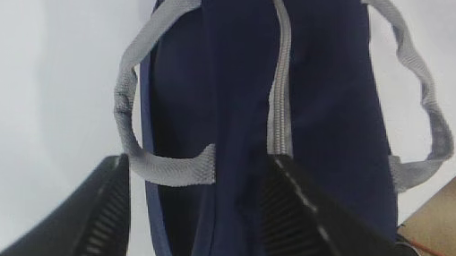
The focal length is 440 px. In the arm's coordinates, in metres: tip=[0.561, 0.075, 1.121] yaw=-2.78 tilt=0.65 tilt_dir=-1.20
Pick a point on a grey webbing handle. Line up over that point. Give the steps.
Grey webbing handle: pixel (408, 174)
Going straight down, the gripper lands at: (190, 194)
Offset right in the picture ≈ 0.137 m
Offset up in the picture ≈ 0.014 m
Picture right, in the arm's axes = (cos(yaw), sin(yaw)) = (cos(-2.78), sin(-2.78)) = (-0.935, -0.354)
Picture up, in the arm's axes = (-sin(yaw), cos(yaw)) = (0.354, -0.935)
Move = offset right · picture right + offset up · picture up = 0.137 · (-0.935, -0.354) + 0.014 · (0.354, -0.935) = (-0.123, -0.062) m
Goal = tip + move = (0.561, 0.075) + (-0.123, -0.062) = (0.438, 0.013) m
Distance to move = √((-0.123)² + (-0.062)²) = 0.138 m
Lined up before the move (within 0.02 m)? 0.138 ≥ 0.02, so no
